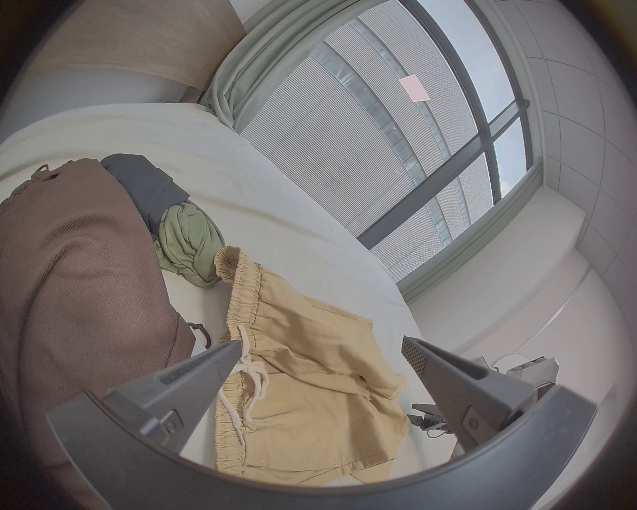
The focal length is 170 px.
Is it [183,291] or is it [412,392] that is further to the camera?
[412,392]

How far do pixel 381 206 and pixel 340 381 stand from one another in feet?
4.572

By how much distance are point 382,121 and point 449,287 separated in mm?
1844

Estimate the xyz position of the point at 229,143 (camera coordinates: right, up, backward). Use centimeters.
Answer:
(-38.0, 48.0, -60.8)

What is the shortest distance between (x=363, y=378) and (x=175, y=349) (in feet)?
0.924

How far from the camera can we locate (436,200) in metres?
1.307

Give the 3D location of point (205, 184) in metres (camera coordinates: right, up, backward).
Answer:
(-0.253, 0.158, -0.326)

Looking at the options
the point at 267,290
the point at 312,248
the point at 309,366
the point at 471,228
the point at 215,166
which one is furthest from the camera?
the point at 471,228

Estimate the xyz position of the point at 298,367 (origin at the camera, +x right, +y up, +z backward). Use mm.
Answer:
(-25, -144, -197)

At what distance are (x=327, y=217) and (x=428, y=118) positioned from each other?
109.8 cm

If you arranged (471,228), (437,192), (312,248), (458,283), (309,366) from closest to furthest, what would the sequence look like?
1. (309,366)
2. (312,248)
3. (437,192)
4. (471,228)
5. (458,283)

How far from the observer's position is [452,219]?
1.459 meters

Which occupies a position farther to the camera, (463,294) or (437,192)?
(463,294)

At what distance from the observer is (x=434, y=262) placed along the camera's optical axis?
159.9 cm

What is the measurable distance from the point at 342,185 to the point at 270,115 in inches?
26.99

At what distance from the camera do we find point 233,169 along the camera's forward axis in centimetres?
47.9

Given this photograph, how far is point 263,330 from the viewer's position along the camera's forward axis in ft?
0.579

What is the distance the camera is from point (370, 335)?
0.477 m

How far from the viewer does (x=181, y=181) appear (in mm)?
271

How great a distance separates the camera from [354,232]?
1508mm

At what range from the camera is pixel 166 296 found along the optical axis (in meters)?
0.140

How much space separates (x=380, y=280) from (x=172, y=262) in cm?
104.9

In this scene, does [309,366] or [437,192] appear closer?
[309,366]
